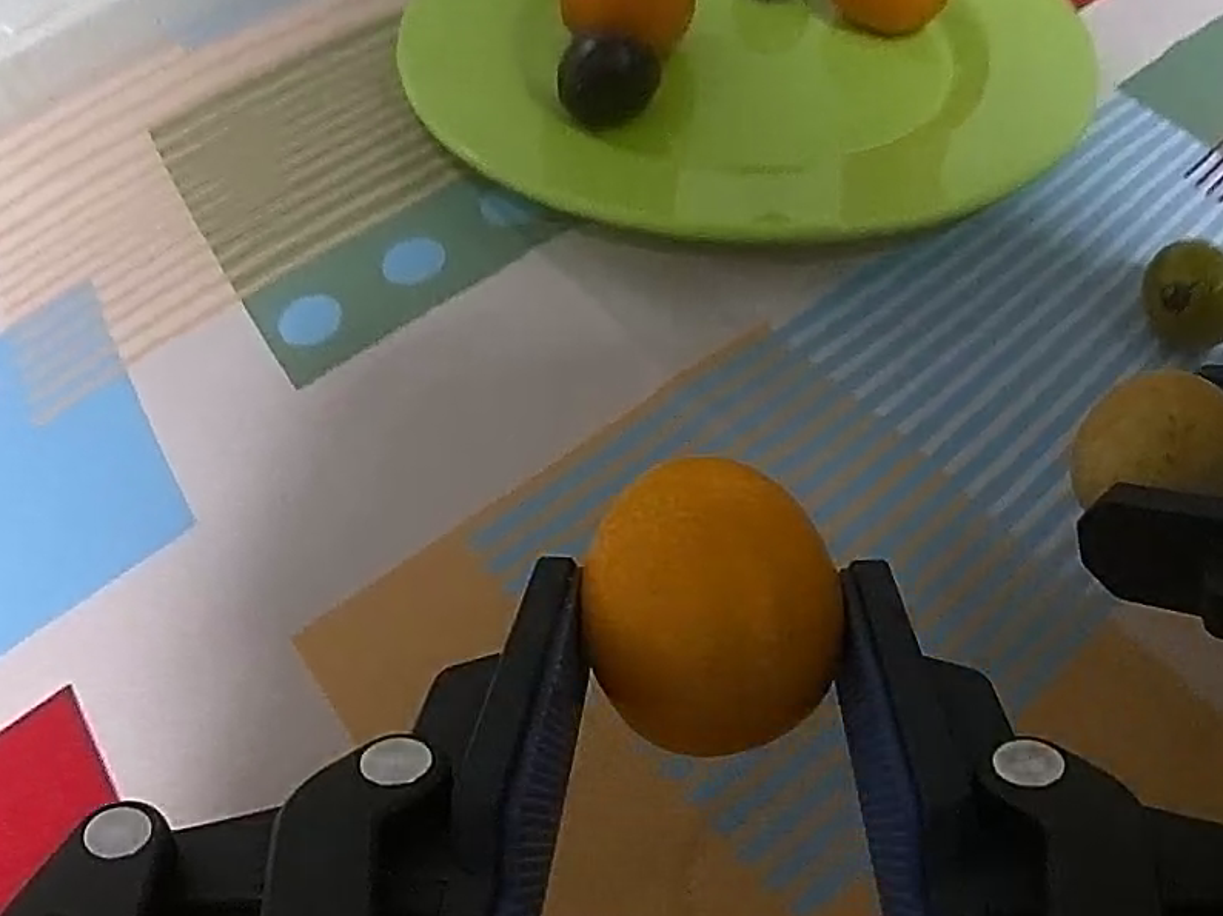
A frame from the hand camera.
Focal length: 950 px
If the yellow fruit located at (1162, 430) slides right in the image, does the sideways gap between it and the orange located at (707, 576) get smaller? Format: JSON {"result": "no"}
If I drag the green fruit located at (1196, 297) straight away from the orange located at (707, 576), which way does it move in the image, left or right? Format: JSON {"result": "right"}
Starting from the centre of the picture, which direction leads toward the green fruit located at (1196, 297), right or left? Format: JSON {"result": "right"}
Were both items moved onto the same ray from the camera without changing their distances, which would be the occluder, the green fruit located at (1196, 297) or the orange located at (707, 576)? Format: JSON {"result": "the orange"}
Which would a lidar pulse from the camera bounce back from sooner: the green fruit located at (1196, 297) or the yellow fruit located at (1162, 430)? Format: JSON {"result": "the yellow fruit"}
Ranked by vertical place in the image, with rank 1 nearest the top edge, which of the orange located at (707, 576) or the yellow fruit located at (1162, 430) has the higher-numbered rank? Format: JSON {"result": "the orange"}
